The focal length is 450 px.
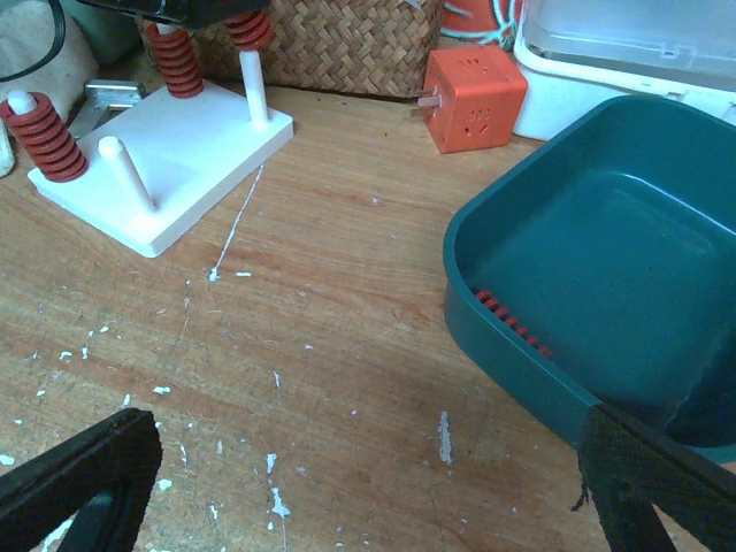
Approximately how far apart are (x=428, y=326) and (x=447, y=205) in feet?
0.344

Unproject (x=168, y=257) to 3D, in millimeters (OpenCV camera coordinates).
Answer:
(-130, -11, 296)

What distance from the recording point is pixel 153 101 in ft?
1.206

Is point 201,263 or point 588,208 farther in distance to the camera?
point 588,208

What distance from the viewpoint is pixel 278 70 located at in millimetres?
386

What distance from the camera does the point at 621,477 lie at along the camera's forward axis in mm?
80

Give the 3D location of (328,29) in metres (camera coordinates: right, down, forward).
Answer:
(-0.029, -0.194, 0.352)

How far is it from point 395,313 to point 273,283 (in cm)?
8.0

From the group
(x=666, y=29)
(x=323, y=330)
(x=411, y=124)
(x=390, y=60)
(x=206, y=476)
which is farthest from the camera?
(x=411, y=124)

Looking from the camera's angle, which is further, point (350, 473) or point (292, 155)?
point (292, 155)

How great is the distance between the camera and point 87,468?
0.241 feet

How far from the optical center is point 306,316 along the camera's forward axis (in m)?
0.274

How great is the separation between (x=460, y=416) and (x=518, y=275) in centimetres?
10.5

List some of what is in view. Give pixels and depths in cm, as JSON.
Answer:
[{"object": "teal bin", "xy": [506, 361], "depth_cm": 21.7}, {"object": "white peg board", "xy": [196, 150], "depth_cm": 33.5}, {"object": "thin white peg", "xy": [255, 93], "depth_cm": 33.0}]

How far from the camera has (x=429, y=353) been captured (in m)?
0.263

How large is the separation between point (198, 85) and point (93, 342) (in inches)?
9.02

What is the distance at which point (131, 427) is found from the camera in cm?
8.6

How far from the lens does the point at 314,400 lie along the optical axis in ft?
0.799
